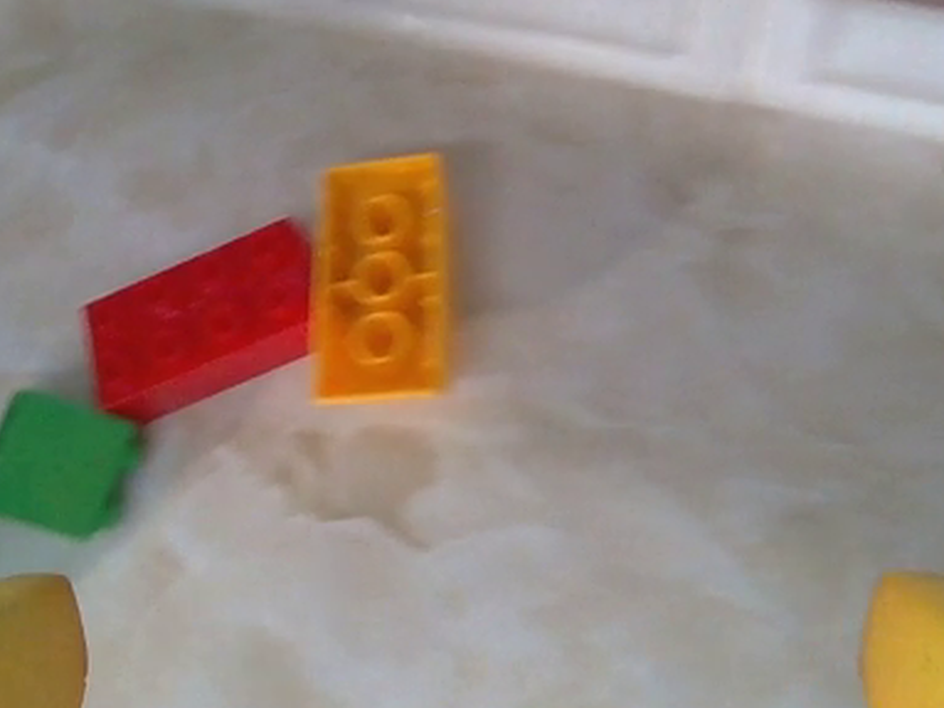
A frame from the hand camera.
With the white three-compartment tray @ [809, 11] as the goal, is the required motion of the yellow brick @ [383, 294] to the left or to the right in the image? Format: JSON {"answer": "right"}
Which way in the image, up or down, should the robot move the white three-compartment tray @ [809, 11] to put it at the yellow brick @ [383, 294]? Format: JSON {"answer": "down"}
Is it true that advancing the gripper 20 cm would make its fingertips undershoot the yellow brick @ [383, 294]? Format: JSON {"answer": false}
